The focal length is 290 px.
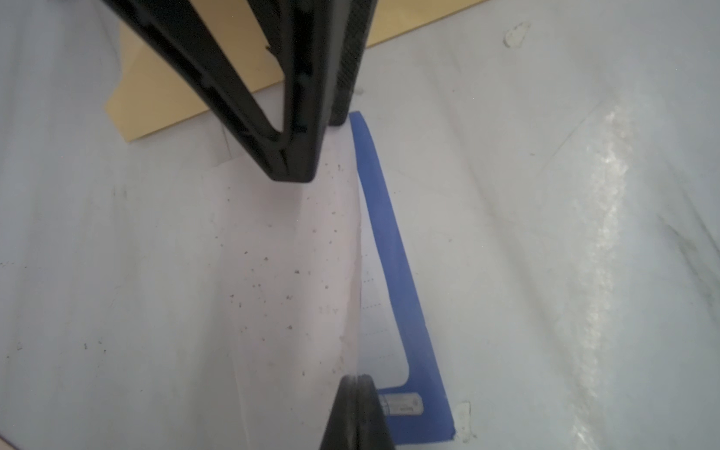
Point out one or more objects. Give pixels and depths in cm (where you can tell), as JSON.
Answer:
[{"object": "tan envelope", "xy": [155, 93]}, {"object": "letter paper", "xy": [289, 267], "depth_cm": 12.8}]

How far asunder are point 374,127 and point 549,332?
0.099 meters

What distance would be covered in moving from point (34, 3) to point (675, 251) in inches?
14.25

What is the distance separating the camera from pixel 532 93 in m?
0.111

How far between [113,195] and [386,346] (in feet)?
0.535

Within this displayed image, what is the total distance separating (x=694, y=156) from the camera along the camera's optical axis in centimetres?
9.7

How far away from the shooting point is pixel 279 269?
0.129 metres

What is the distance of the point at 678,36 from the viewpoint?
10.1 centimetres

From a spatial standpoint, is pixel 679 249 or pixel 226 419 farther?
pixel 226 419

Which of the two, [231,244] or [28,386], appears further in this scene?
[28,386]

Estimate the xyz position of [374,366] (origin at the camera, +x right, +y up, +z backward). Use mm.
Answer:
(6, -53, -116)

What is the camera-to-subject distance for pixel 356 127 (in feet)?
0.418

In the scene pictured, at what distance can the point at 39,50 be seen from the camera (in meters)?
0.186

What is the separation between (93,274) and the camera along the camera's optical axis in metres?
0.157

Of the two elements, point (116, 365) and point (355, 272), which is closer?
point (355, 272)

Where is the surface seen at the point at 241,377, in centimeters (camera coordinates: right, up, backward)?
(-5.3, -6.4, -13.0)

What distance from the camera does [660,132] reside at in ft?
0.329
